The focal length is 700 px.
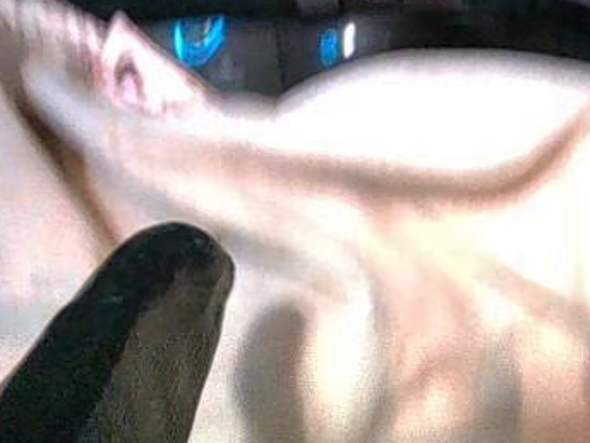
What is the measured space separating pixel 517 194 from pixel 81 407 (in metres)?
0.133

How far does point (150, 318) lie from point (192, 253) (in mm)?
19

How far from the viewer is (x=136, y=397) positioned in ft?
0.248

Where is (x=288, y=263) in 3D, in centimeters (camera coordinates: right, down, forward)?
(-0.1, 0.9, 15.7)

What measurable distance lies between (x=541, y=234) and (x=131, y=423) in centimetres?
12.1

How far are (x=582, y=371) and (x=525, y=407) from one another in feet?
0.046

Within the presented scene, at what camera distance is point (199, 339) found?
3.76 inches

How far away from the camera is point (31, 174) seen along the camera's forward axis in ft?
0.477

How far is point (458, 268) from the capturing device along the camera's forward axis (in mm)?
161

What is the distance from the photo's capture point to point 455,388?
0.142m

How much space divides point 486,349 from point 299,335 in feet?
0.134

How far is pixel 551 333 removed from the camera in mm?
147

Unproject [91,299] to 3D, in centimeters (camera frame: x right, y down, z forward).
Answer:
(-2.3, 0.9, 8.3)

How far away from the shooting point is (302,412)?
13.6cm

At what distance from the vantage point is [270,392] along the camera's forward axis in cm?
13.8

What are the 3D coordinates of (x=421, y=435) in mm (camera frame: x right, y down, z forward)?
(25, 43, 137)

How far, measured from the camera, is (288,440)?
134 mm
